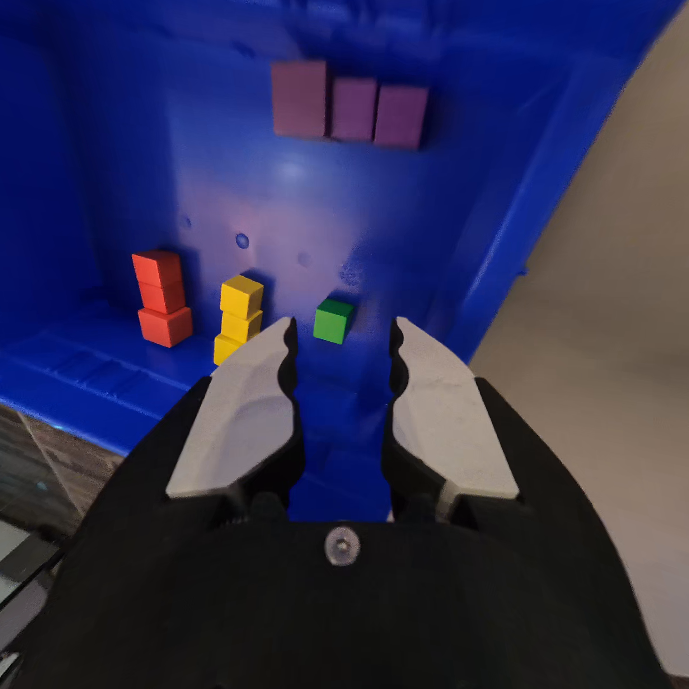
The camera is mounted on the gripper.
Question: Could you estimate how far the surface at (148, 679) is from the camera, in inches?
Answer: 1.4in.

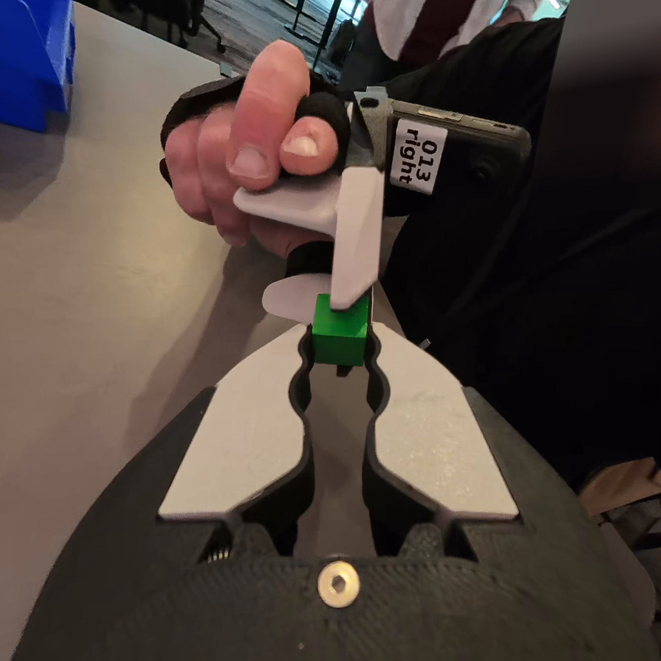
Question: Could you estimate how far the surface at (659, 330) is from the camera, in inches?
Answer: 9.4in.

